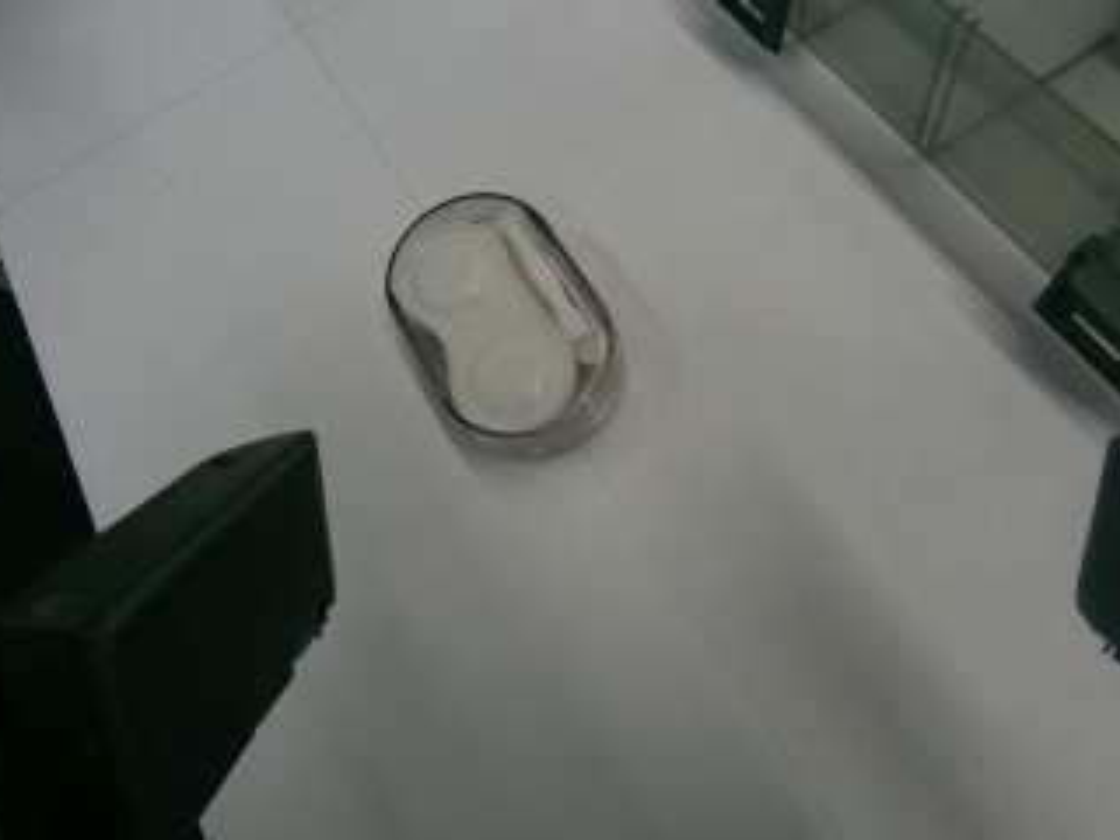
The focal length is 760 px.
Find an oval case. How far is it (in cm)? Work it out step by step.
Location: (505, 327)
Edge pixels: (427, 215), (578, 442)
Apparent size = √((578 − 427)² + (442 − 215)²) = 273 px
Physical size ≈ 6.4 cm
Distance from the camera = focal length × physical size ÷ apparent size = 760 × 6.4 ÷ 273 = 17.8 cm
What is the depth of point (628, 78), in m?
0.204
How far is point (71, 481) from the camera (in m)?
0.224
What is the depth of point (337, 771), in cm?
15.6
